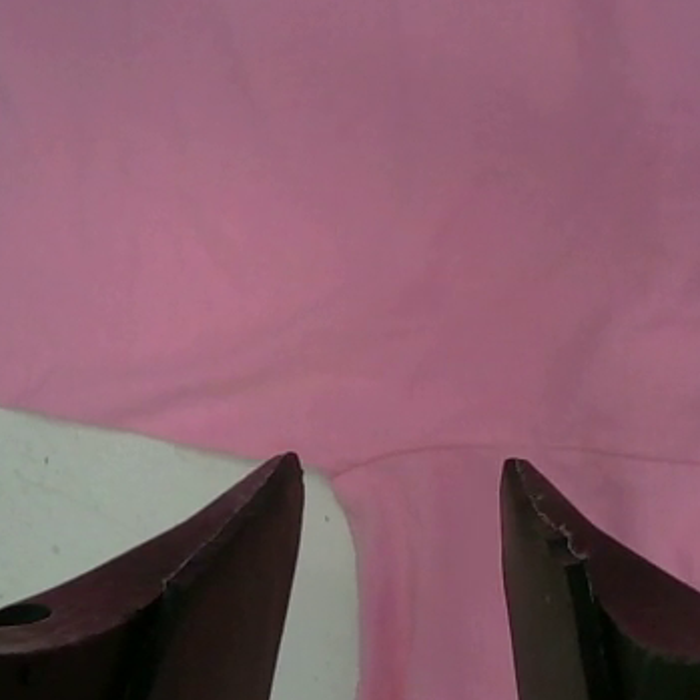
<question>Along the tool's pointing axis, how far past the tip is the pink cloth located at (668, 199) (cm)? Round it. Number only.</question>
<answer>14</answer>
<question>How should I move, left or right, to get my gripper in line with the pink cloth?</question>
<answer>right</answer>
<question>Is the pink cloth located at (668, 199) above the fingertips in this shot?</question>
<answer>yes</answer>
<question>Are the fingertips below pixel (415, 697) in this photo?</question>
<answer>no</answer>
